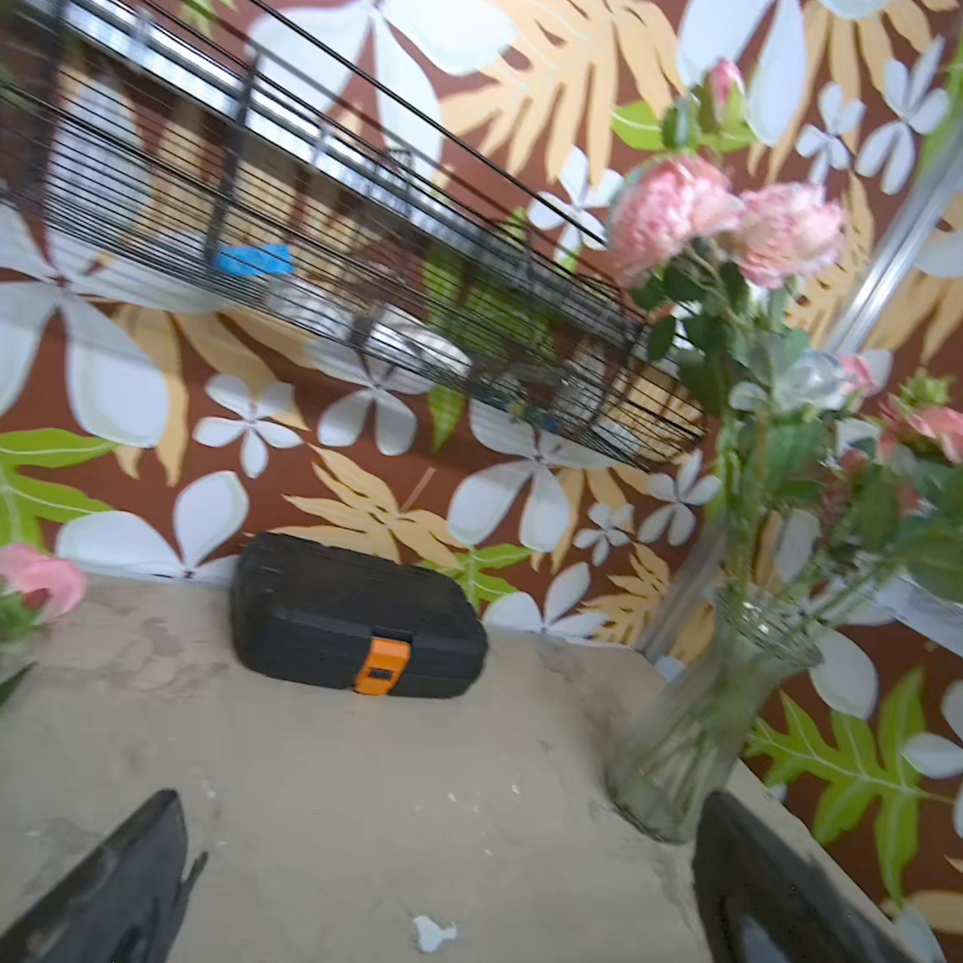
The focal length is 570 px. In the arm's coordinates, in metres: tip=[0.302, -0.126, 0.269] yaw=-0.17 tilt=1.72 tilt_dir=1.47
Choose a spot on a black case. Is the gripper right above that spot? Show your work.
Black case: pixel (319, 598)
Where the gripper would land: below the image
Error right in the image ≈ -0.034 m
Error up in the image ≈ 0.377 m
Image right, in the arm's axes = (cos(yaw), sin(yaw)) = (cos(-0.17), sin(-0.17)) = (0.986, -0.169)
Image up, in the arm's axes = (-sin(yaw), cos(yaw)) = (0.169, 0.986)
Move = error right * image right + error up * image up = -0.034 * (0.986, -0.169) + 0.377 * (0.169, 0.986) = (0.030, 0.377) m
Goal = tip + move = (0.302, -0.126) + (0.030, 0.377) = (0.332, 0.251) m
Distance to move = sqrt(0.030^2 + 0.377^2) = 0.378 m
Lined up (within 0.02 m)? 0.378 >= 0.02, so no
